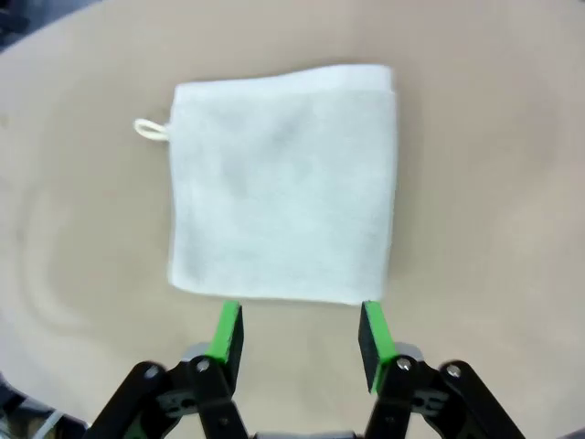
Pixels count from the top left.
Looking at the spot at pixel (273, 395) and the spot at pixel (376, 57), what sits nearer the lens is the spot at pixel (376, 57).
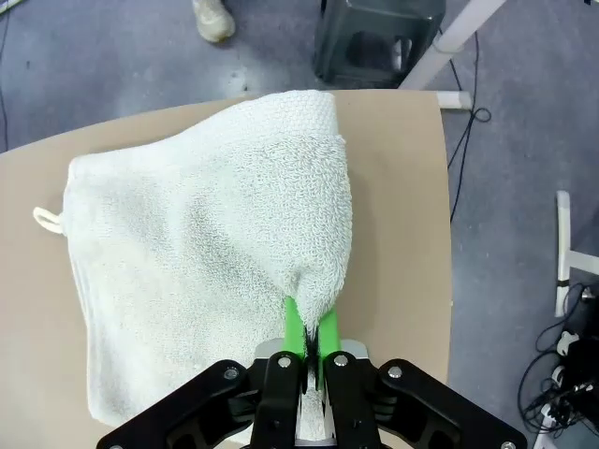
Looking at the spot at pixel (241, 270) and the spot at pixel (372, 218), what sits nearer the lens is the spot at pixel (241, 270).
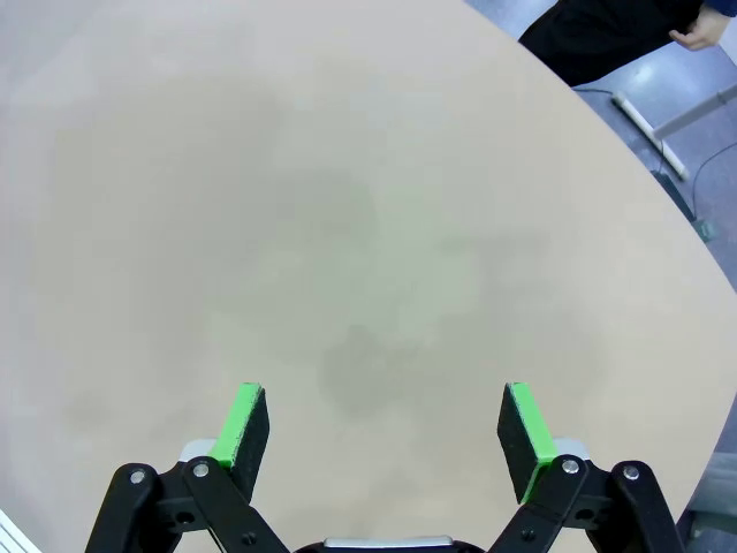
Looking at the spot at pixel (222, 492) and the spot at pixel (408, 234), what sits nearer the lens is the spot at pixel (222, 492).
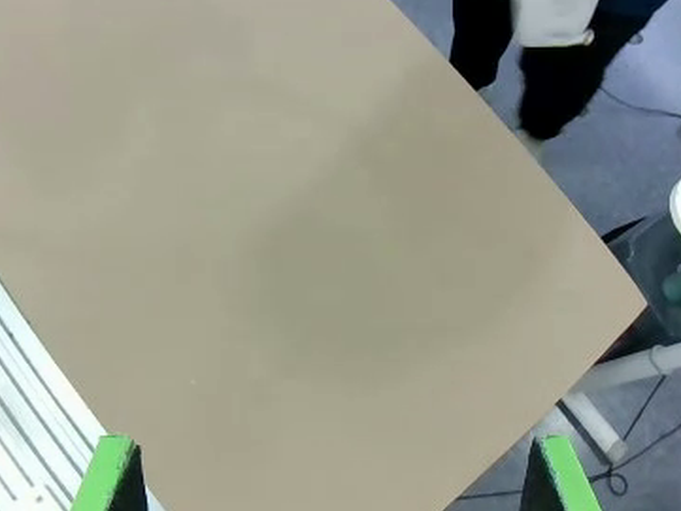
Looking at the spot at pixel (614, 461) and the spot at pixel (106, 108), what sits nearer the lens is the spot at pixel (106, 108).
